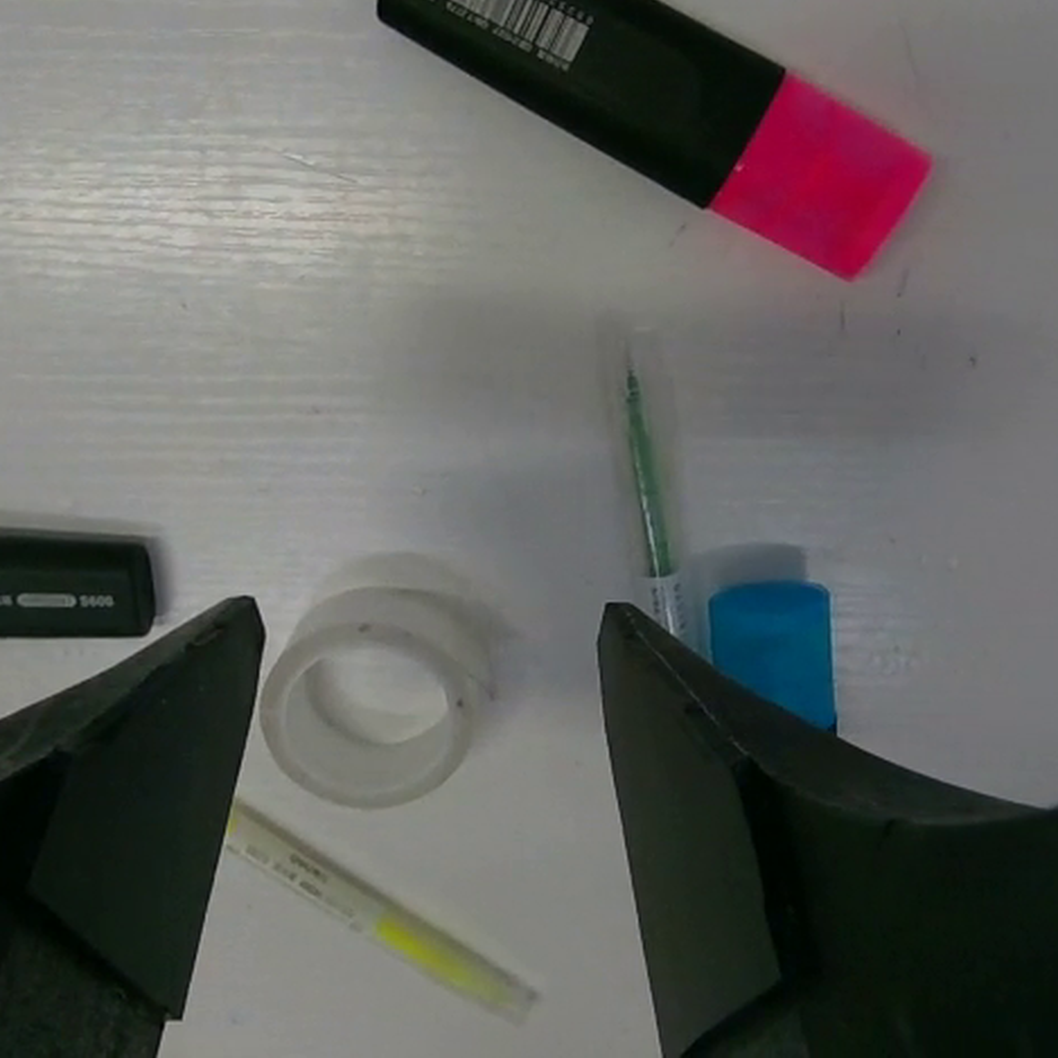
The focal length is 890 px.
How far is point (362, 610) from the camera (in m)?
0.21
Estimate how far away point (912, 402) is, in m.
0.19
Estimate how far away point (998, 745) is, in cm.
21.2
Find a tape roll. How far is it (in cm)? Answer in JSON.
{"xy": [353, 770], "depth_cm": 23.0}
